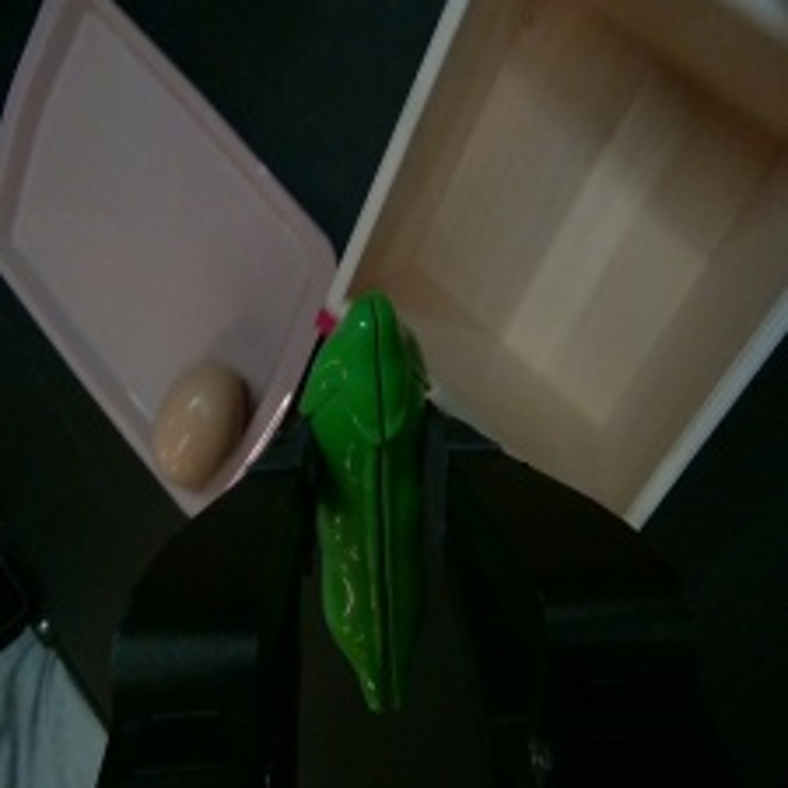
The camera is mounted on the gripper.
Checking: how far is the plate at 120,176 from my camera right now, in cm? It's about 32.8 cm away.
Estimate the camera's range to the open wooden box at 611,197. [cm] It's about 23.0 cm away.
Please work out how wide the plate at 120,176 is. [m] Approximately 0.237 m.
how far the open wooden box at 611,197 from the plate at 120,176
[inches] 10.5 in or so.
